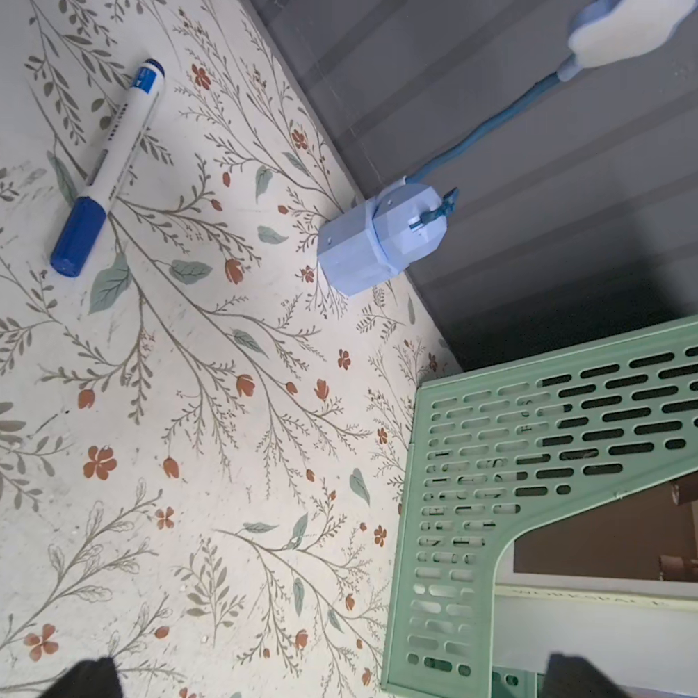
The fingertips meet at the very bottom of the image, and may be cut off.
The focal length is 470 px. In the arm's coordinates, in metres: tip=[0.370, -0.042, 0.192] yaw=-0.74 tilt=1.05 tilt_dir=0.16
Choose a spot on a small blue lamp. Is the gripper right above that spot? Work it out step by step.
Small blue lamp: at (381, 235)
Spot straight below the gripper: (39, 615)
Offset right in the picture ≈ 0.174 m
Offset up in the picture ≈ 0.240 m
Picture right, in the arm's axes = (cos(yaw), sin(yaw)) = (cos(-0.74), sin(-0.74)) = (0.738, -0.674)
Picture up, in the arm's axes = (-sin(yaw), cos(yaw)) = (0.674, 0.738)
Move = offset right · picture right + offset up · picture up = 0.174 · (0.738, -0.674) + 0.240 · (0.674, 0.738) = (0.290, 0.060) m
Goal = tip + move = (0.370, -0.042) + (0.290, 0.060) = (0.660, 0.018) m
Distance to move = √(0.290² + 0.060²) = 0.296 m
Lined up (within 0.02 m)? 0.296 ≥ 0.02, so no
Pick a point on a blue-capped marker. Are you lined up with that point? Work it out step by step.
Blue-capped marker: at (109, 167)
Spot straight below the gripper: (39, 615)
Offset right in the picture ≈ -0.005 m (as if seen from straight overhead; perspective puts the point's pixel right of the landing spot)
Offset up in the picture ≈ 0.211 m
Picture right, in the arm's axes = (cos(yaw), sin(yaw)) = (cos(-0.74), sin(-0.74)) = (0.738, -0.674)
Picture up, in the arm's axes = (-sin(yaw), cos(yaw)) = (0.674, 0.738)
Move = offset right · picture right + offset up · picture up = -0.005 · (0.738, -0.674) + 0.211 · (0.674, 0.738) = (0.139, 0.159) m
Goal = tip + move = (0.370, -0.042) + (0.139, 0.159) = (0.509, 0.117) m
Distance to move = √(0.139² + 0.159²) = 0.211 m
Lined up (within 0.02 m)? 0.211 ≥ 0.02, so no
